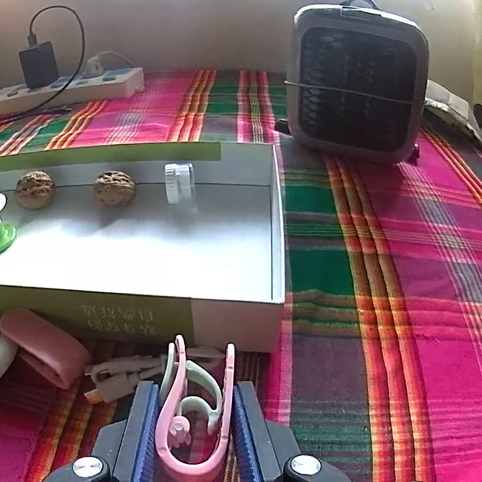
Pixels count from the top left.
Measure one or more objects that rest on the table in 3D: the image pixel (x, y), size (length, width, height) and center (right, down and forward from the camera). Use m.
pink case: [58, 356]; [0.048, 0.019, 0.023]; [-0.090, 0.049, 0.155] m

